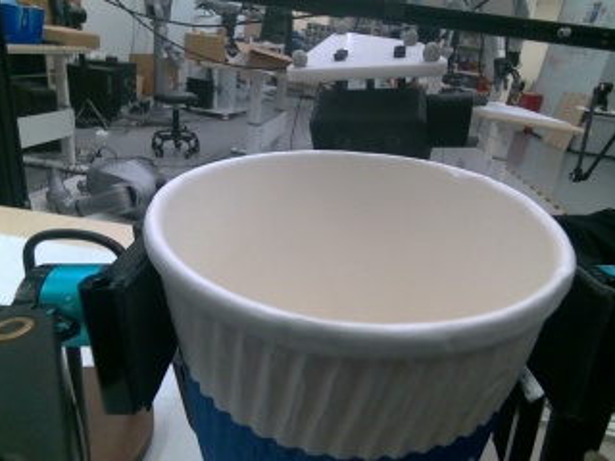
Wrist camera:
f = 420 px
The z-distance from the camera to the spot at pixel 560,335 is 0.08m.
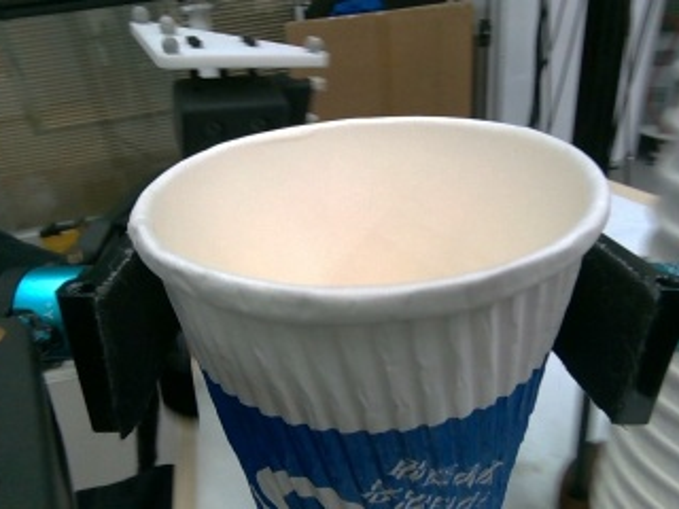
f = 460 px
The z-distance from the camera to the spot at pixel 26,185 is 2.18m.
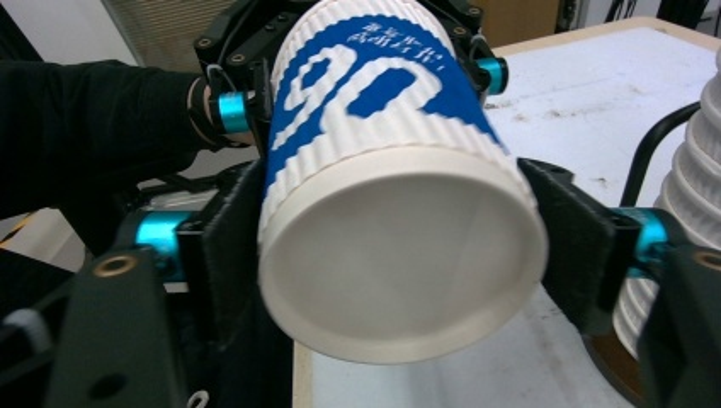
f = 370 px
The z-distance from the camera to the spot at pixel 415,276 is 0.08m.
